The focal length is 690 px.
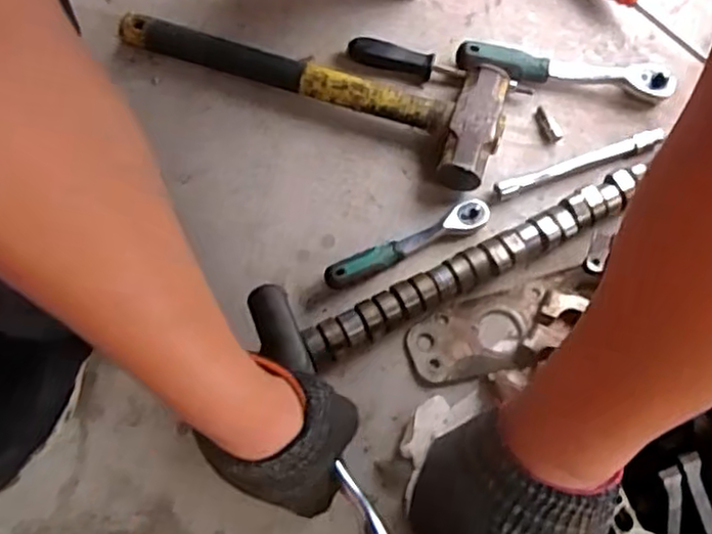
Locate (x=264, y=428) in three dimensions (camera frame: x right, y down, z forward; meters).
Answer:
(-0.049, 0.086, 0.368)

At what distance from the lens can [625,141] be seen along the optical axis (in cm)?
63.8

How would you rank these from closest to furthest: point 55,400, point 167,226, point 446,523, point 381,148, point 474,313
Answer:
point 167,226 → point 446,523 → point 55,400 → point 474,313 → point 381,148

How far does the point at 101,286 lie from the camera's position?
0.279m

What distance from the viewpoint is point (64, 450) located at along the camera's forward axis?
1.732ft

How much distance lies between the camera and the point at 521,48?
2.219 feet

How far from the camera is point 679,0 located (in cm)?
71.3

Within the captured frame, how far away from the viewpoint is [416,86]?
0.659 meters

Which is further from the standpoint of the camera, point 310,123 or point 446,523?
point 310,123

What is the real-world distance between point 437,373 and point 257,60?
332 mm

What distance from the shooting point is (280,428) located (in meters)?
0.376

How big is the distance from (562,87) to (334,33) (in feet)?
0.742

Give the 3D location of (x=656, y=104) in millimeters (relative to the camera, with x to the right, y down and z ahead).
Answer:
(290, -156, 665)

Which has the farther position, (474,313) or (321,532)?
(474,313)

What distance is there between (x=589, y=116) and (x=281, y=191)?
300 millimetres

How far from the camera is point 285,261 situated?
589 millimetres

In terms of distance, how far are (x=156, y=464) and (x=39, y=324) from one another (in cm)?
14.0

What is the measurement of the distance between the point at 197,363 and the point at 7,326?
22.2cm

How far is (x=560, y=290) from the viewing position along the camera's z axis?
597mm

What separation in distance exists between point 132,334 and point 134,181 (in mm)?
65

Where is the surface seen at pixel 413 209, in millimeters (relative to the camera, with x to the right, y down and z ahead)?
(51, -51, 611)

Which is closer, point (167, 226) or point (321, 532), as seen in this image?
point (167, 226)

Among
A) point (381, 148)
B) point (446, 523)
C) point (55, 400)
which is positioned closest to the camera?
point (446, 523)
